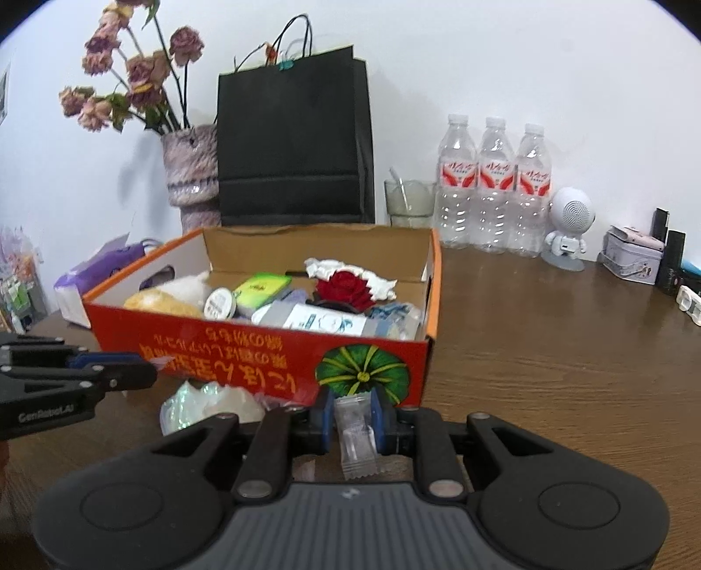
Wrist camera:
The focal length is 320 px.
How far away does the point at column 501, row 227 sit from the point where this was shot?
49.5 cm
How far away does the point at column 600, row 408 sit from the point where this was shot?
20.2 cm
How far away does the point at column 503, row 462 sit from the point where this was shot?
6.2 cm
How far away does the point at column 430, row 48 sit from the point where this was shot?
40.4 cm
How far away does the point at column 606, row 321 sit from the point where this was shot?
31.3 cm
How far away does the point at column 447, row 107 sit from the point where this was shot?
45.5 cm
